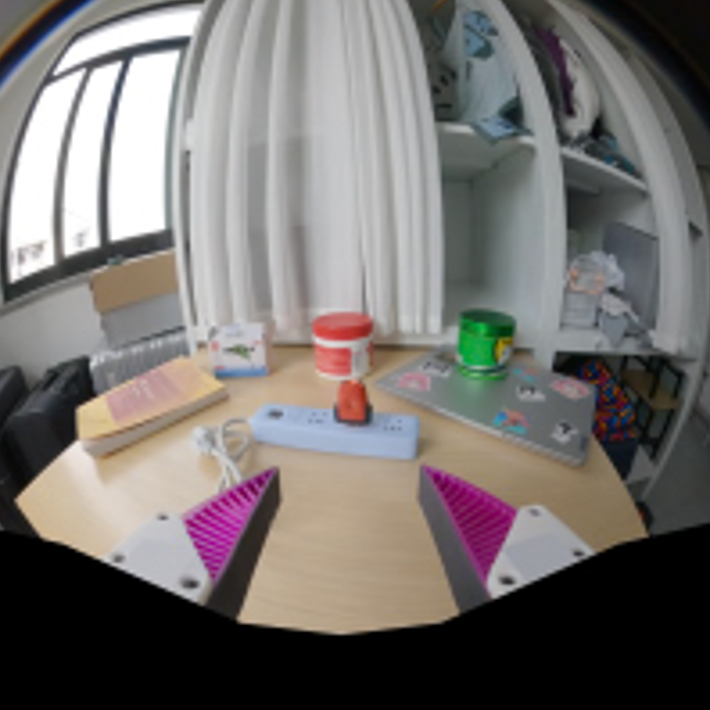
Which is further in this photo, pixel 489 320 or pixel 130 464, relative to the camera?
pixel 489 320

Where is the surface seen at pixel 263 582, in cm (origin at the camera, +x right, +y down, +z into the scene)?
(-6.6, 17.2, 18.1)

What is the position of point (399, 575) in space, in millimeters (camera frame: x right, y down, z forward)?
(35, 165, 190)

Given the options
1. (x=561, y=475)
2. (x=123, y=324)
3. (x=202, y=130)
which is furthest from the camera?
(x=123, y=324)

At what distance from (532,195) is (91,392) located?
1.318 metres

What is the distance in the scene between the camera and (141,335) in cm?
77.1

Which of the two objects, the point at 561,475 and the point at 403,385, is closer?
the point at 561,475

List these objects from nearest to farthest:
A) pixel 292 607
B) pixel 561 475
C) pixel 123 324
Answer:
pixel 292 607 < pixel 561 475 < pixel 123 324

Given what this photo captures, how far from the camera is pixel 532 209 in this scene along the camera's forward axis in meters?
0.561

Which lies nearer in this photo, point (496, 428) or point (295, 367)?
point (496, 428)

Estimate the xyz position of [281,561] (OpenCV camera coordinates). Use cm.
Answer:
(-5.6, 16.3, 20.2)

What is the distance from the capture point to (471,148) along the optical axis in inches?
22.71

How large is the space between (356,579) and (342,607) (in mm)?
28

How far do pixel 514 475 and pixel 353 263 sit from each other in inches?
16.29

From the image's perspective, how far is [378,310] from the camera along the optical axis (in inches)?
20.59

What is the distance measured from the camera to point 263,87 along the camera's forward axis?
43.2cm

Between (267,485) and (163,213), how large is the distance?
128.9 cm

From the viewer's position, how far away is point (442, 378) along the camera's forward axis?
453 mm

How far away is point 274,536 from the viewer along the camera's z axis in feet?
0.745

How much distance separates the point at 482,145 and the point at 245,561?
2.523ft

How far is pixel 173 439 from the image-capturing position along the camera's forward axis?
0.345m

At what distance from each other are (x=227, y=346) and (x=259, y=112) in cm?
46.6

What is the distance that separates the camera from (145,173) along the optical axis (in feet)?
2.892
